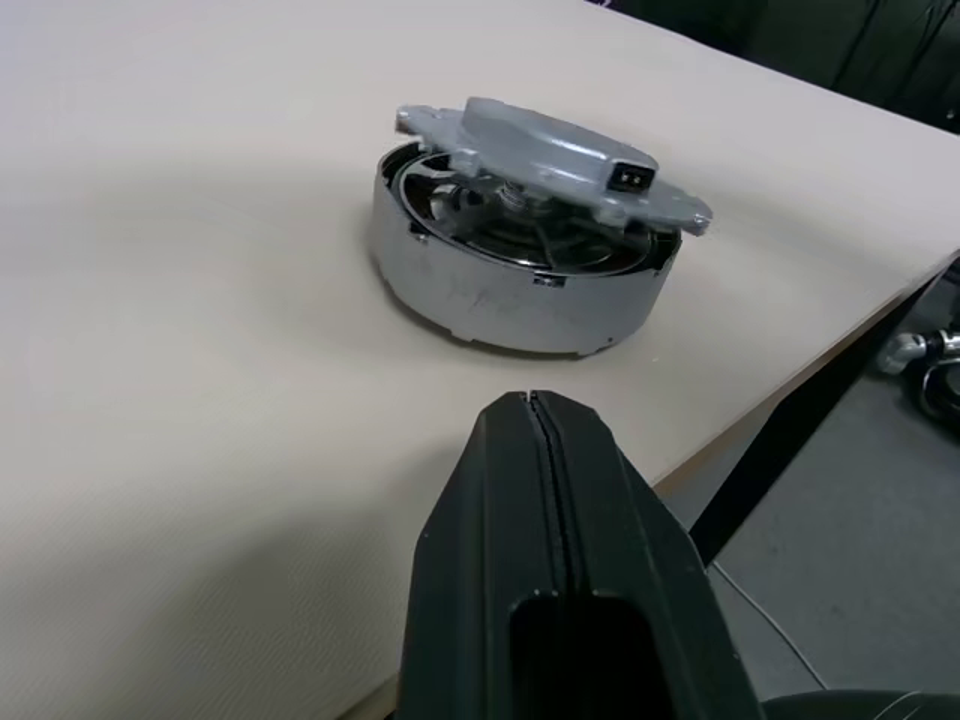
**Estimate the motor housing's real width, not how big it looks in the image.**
80 mm

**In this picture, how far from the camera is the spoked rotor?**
149 mm

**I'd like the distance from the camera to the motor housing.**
141 mm

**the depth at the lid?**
150 mm

